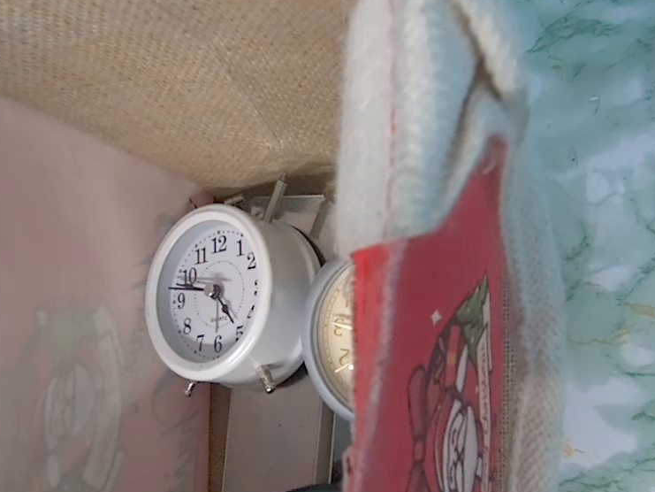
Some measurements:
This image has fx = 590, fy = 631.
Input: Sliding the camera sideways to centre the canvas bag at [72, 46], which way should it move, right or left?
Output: left
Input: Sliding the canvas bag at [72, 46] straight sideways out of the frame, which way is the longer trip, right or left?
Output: right
